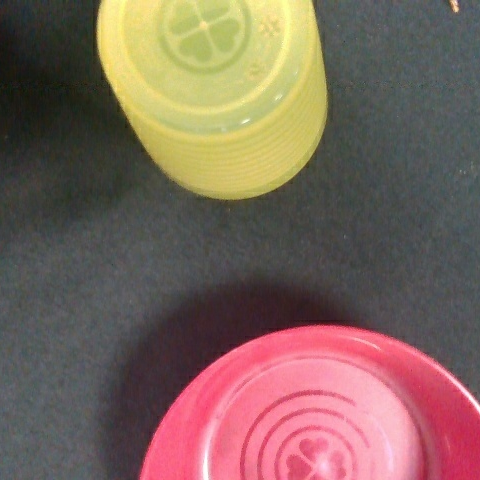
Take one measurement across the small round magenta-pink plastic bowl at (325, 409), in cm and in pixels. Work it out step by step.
True size ≈ 9.2 cm
Edge pixels: (174, 403), (477, 403)
Size in the image = 477 − 174 = 303 px
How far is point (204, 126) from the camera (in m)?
0.155
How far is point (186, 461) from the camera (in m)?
0.219
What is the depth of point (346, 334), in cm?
19.1
